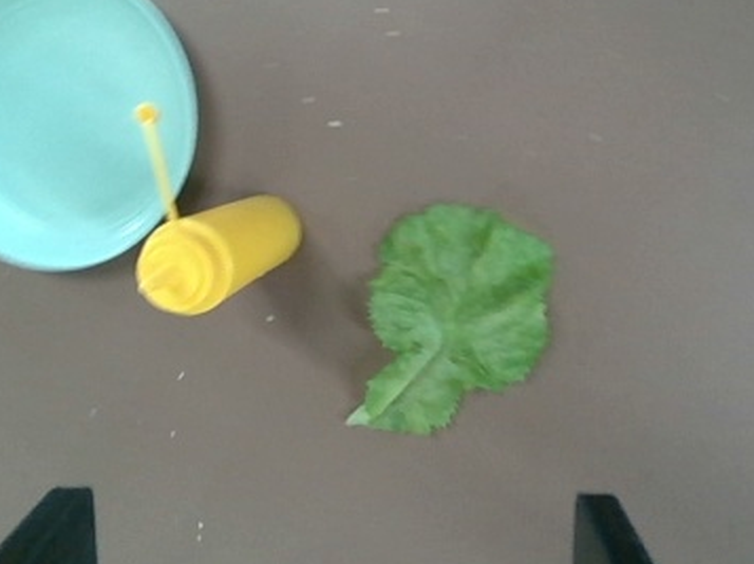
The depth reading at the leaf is 514mm.
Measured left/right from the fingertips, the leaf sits 56mm to the right.
